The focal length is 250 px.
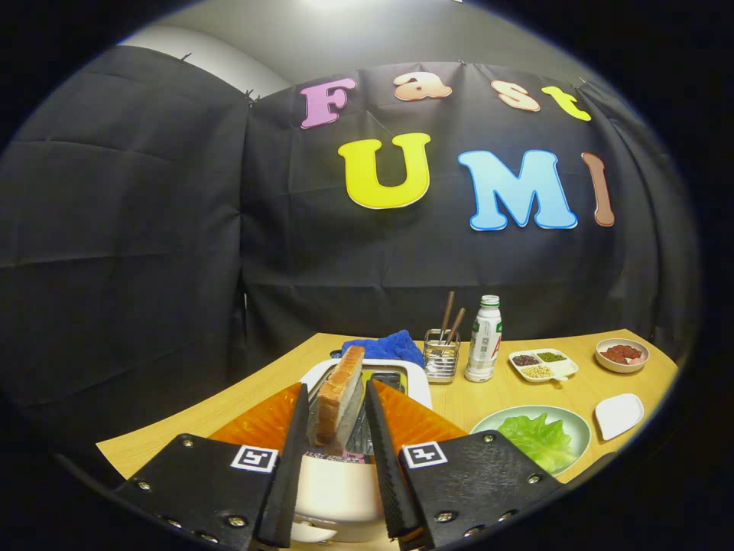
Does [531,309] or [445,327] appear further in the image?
[531,309]

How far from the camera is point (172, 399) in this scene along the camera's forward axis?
0.573m

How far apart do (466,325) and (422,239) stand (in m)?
0.344

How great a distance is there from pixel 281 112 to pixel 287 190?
506 millimetres

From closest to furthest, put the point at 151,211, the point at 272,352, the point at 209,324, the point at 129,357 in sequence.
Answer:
the point at 129,357 → the point at 151,211 → the point at 209,324 → the point at 272,352

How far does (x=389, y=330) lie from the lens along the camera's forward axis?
0.824 metres

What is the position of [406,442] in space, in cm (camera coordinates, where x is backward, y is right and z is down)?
(-7.3, 1.7, 7.0)

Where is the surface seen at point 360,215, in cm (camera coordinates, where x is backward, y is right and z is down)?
(-82.6, -1.9, -23.3)

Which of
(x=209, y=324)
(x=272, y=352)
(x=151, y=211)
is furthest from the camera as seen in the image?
(x=272, y=352)

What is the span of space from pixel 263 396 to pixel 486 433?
48.1 centimetres

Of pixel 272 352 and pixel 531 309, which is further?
pixel 272 352

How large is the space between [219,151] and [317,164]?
0.438 metres

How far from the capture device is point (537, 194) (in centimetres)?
62.9

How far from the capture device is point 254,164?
2.984 ft

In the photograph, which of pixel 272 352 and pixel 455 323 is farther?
pixel 272 352

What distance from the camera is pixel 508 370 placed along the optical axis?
50.9cm

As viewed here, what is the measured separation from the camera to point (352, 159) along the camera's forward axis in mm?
821

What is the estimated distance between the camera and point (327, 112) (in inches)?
33.30

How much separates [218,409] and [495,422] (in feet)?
1.622

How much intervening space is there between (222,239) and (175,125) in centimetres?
60.0

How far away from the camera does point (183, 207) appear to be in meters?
0.677

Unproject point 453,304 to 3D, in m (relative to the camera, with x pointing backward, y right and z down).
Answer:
(-0.752, 0.275, 0.103)

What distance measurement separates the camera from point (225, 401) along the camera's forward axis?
1.232 ft
